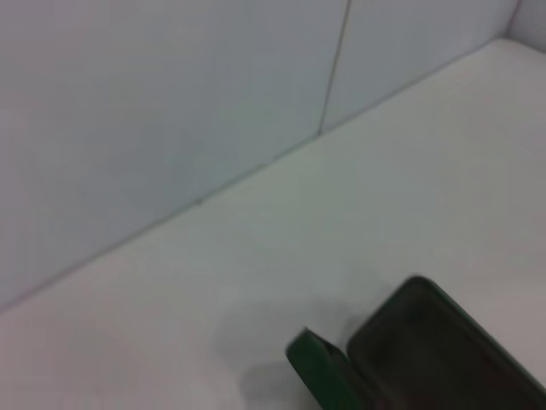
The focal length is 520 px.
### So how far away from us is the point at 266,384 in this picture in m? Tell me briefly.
Roughly 0.282 metres.

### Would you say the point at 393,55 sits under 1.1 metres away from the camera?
Yes

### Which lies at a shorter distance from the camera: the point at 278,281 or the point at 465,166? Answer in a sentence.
It looks like the point at 278,281 is nearer.

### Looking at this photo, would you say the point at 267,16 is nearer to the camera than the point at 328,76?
Yes

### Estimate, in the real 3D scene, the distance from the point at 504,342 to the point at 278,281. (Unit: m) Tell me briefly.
0.143 metres

